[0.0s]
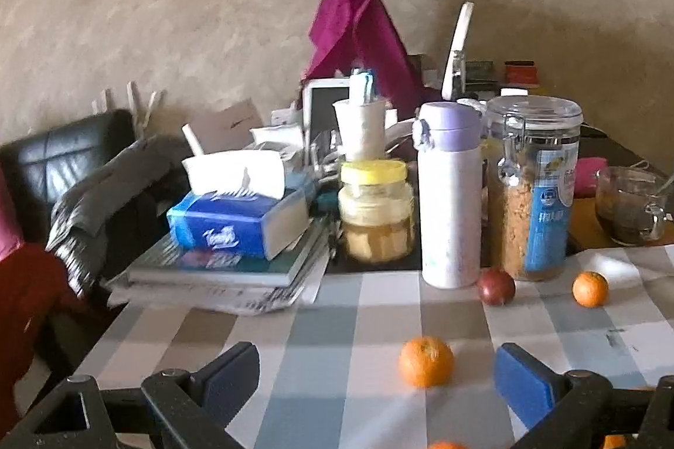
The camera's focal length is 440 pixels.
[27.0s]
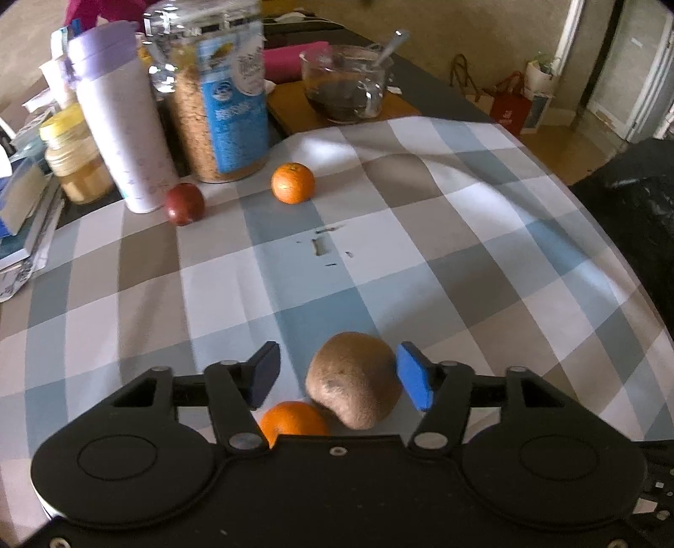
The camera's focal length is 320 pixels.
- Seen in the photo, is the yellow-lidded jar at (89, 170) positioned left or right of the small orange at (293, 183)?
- left
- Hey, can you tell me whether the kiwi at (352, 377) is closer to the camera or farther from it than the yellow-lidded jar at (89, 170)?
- closer
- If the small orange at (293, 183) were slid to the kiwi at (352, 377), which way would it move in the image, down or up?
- down
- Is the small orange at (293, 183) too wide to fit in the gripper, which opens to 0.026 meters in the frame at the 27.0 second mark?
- yep
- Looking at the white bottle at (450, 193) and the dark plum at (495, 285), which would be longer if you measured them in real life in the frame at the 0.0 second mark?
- the white bottle
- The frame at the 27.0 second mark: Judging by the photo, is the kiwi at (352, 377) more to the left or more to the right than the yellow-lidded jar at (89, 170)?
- right
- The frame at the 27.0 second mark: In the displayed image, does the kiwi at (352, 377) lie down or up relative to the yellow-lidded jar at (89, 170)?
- down
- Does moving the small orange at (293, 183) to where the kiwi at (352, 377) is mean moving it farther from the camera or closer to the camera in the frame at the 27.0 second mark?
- closer
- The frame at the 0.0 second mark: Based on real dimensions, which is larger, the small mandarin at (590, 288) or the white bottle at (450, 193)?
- the white bottle
